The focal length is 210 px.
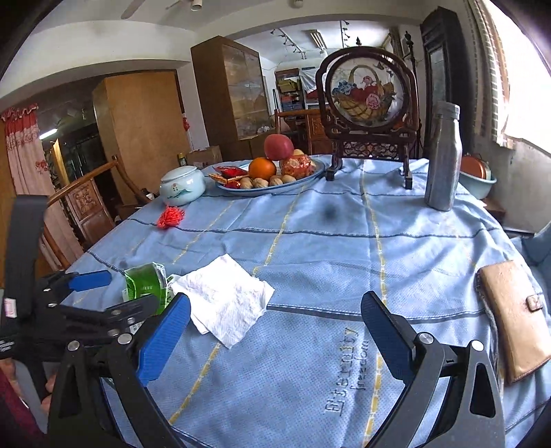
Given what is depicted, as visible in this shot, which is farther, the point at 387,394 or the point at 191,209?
the point at 191,209

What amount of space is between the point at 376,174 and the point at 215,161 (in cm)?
206.4

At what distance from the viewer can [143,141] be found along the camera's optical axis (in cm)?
172.3

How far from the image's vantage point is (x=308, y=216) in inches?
14.97

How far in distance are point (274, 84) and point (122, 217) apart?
4.578 metres

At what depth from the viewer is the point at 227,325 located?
204 mm

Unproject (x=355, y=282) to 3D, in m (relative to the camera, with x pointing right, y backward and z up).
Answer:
(0.092, -0.233, -0.055)

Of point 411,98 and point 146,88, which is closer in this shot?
point 411,98

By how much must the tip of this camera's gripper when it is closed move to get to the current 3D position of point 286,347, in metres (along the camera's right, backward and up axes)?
(0.007, -0.050, -0.069)

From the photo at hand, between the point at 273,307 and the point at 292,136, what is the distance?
3.892 metres

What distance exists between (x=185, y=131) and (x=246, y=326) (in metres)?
2.769

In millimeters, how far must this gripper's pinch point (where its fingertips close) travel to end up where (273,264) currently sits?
153

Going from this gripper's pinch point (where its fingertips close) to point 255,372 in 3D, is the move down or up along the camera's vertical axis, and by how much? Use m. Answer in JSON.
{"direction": "down", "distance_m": 0.085}

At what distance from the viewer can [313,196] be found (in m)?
0.445

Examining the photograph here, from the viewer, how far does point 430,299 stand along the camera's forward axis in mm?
184

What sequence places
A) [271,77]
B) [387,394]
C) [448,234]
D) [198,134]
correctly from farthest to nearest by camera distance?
1. [271,77]
2. [198,134]
3. [448,234]
4. [387,394]

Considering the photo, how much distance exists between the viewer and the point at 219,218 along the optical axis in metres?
0.430

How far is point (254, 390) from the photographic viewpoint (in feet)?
0.476

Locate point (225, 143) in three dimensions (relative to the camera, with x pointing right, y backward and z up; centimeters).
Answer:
(-62.3, -231.3, 108.8)

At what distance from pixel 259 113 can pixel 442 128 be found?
311.3 cm

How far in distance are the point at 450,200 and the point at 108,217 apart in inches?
49.98

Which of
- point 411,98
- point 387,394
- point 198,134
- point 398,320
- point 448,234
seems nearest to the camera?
point 398,320

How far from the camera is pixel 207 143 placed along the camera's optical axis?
237.8 cm

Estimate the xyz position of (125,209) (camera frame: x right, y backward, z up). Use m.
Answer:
(-1.612, -1.827, 0.270)

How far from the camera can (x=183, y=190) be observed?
50.0 cm

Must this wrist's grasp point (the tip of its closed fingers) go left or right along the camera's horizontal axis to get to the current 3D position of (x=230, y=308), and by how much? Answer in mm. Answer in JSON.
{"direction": "left", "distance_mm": 51}

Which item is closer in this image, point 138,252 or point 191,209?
point 138,252
